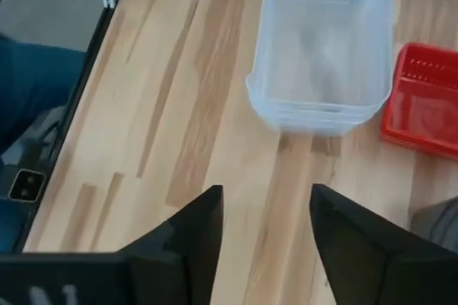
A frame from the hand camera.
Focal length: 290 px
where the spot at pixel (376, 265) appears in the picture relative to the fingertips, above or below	below
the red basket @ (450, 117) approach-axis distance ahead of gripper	0.265 m
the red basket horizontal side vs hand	right
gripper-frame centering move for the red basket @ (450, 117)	0.265 m right and 0.036 m down
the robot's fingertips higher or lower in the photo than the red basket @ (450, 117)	lower
